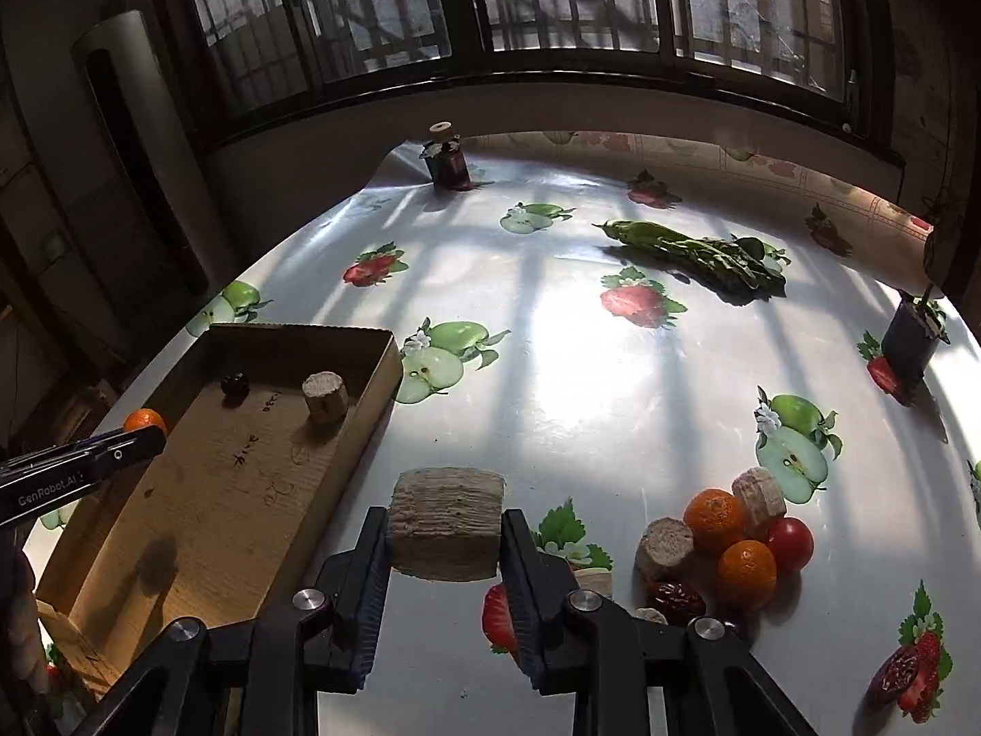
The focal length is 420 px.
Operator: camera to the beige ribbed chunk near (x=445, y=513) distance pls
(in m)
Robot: 0.105 m
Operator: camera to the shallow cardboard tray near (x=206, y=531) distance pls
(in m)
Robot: 0.240 m
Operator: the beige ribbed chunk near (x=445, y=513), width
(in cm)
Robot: 2.8 cm
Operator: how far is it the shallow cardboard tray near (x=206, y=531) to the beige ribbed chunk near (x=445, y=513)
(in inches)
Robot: 8.5 in
